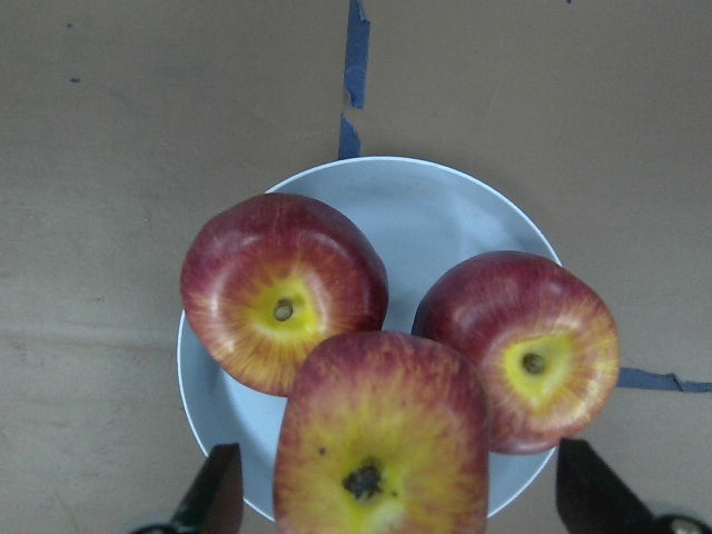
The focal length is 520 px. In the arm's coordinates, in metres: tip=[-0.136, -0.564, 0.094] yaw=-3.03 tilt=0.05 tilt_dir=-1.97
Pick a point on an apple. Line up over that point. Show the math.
Apple: at (382, 445)
Spot straight below the gripper: (396, 454)
Error right in the image ≈ -0.006 m
Error up in the image ≈ 0.017 m
Image right, in the arm's axes = (cos(yaw), sin(yaw)) = (cos(-3.03), sin(-3.03)) = (-0.994, -0.111)
Image up, in the arm's axes = (-sin(yaw), cos(yaw)) = (0.111, -0.994)
Move = error right × image right + error up × image up = -0.006 × (-0.994, -0.111) + 0.017 × (0.111, -0.994) = (0.008, -0.016) m
Goal = tip + move = (-0.136, -0.564) + (0.008, -0.016) = (-0.128, -0.580) m
Distance to move = √(0.008² + (-0.016)²) = 0.018 m
Already lined up (within 0.02 m)? 0.018 < 0.02, so yes
